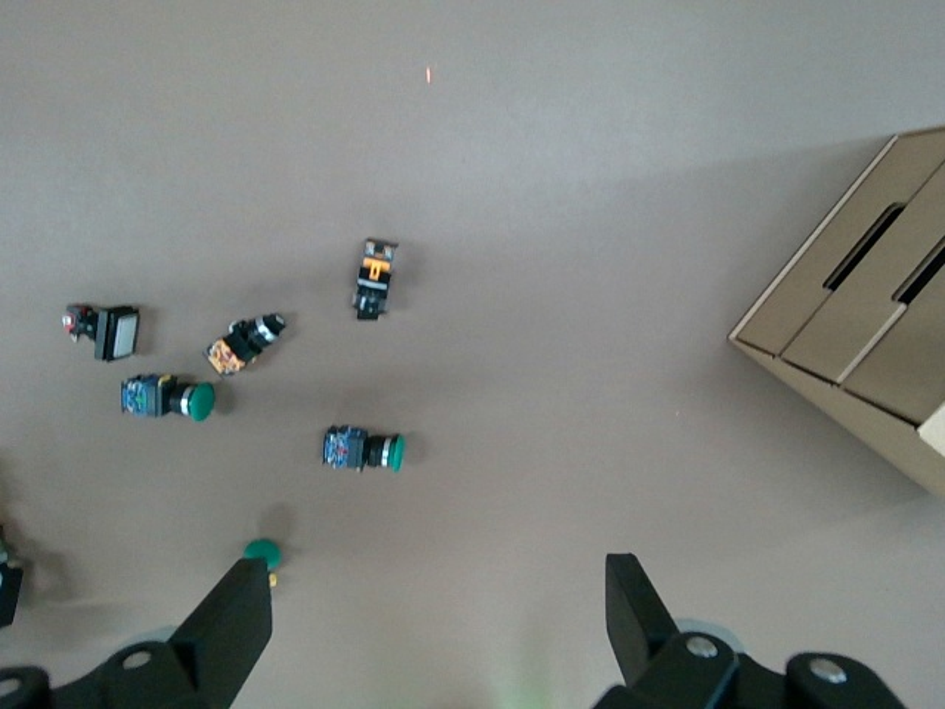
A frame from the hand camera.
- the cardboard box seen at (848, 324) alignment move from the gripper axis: Right by 0.30m, up by 0.05m
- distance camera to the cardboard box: 0.44m
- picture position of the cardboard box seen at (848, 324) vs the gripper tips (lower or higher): Higher
